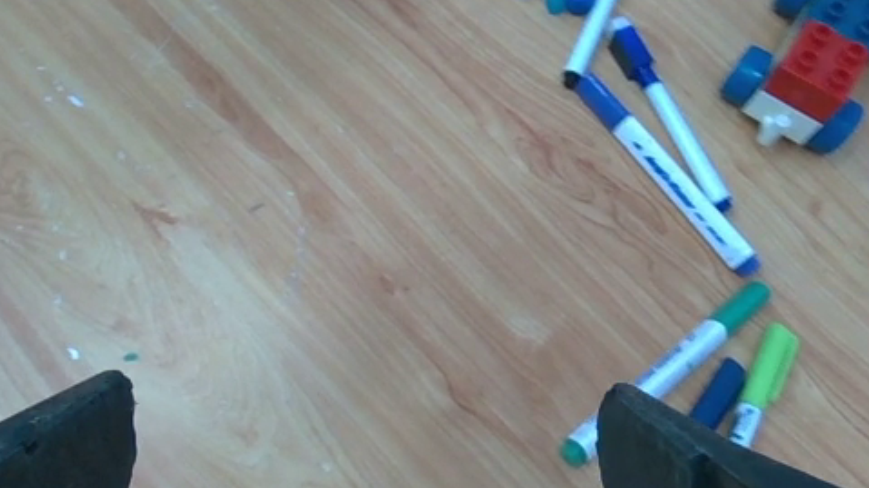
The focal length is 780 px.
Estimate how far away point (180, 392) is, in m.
0.336
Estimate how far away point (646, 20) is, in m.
0.402
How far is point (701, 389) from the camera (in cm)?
34.4
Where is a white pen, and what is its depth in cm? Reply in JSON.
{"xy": [630, 51], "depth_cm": 38.2}
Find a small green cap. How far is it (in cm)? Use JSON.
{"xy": [751, 296], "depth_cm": 35.0}
